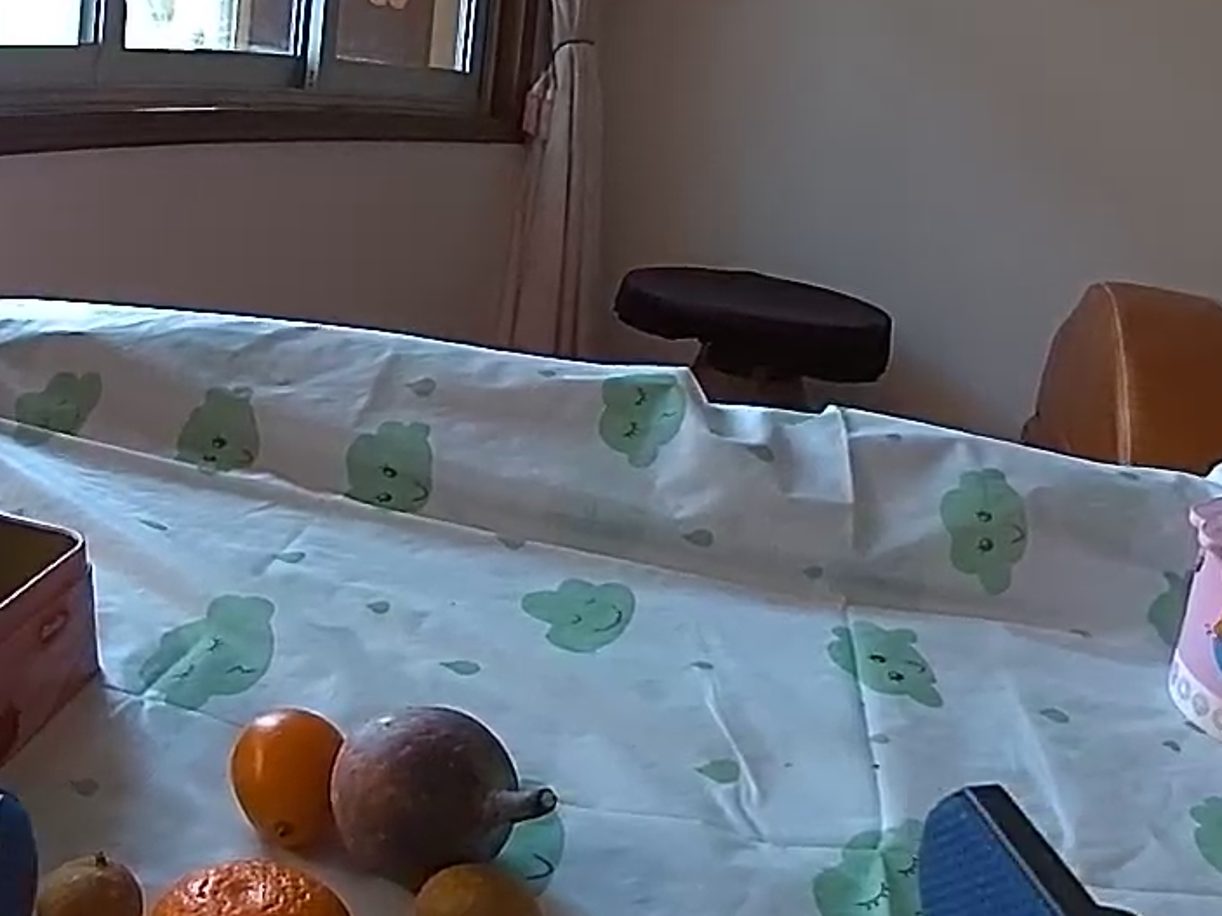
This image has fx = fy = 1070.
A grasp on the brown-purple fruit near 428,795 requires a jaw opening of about 4.8 cm.
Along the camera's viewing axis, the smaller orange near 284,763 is 27.4 cm out.
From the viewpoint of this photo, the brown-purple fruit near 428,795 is 25.0 cm away.
